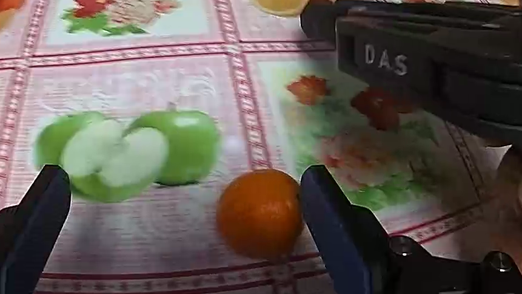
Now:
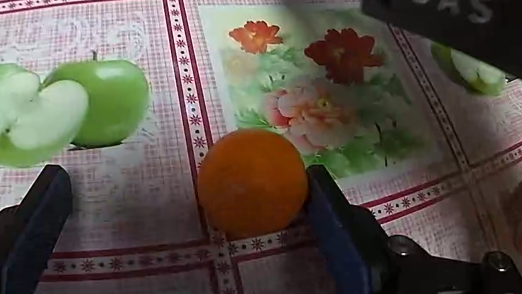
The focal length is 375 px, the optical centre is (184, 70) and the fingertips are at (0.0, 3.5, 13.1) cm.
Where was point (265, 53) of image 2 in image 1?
[317, 104]
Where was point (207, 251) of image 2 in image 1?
[271, 270]
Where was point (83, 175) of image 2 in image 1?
[167, 209]
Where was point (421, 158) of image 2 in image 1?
[447, 192]
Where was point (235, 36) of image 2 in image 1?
[291, 90]
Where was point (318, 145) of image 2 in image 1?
[361, 183]
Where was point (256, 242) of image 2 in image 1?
[310, 263]
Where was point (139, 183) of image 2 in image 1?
[215, 216]
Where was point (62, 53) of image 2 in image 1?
[141, 103]
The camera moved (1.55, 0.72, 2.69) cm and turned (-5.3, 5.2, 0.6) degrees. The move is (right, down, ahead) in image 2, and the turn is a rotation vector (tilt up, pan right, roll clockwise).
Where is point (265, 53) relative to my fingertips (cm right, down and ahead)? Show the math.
In image 1: (317, 104)
Lens distortion: too large to triangulate
Depth by eye: about 16.6 cm
Right of the camera = (x - centre x) * depth / focal length = (265 - 184) * 16.6 / 375 = 3.6 cm
Down from the camera = (y - centre y) * depth / focal length = (53 - 70) * 16.6 / 375 = -0.8 cm
Offset = (right, down, depth) - fingertips = (3.6, -0.8, 16.6) - (0.0, 3.5, 13.1) = (3.6, -4.3, 3.5) cm
Would closing now pinch that exact spot? no
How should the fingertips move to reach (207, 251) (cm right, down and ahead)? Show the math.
In image 1: (271, 270)
Lens distortion: too large to triangulate
Depth by eye: about 11.3 cm
Right of the camera: about 0.7 cm
Down from the camera: about 5.9 cm
Offset = (right, down, depth) - fingertips = (0.7, 5.9, 11.3) - (0.0, 3.5, 13.1) = (0.7, 2.4, -1.8) cm
Would closing now pinch that exact spot? no
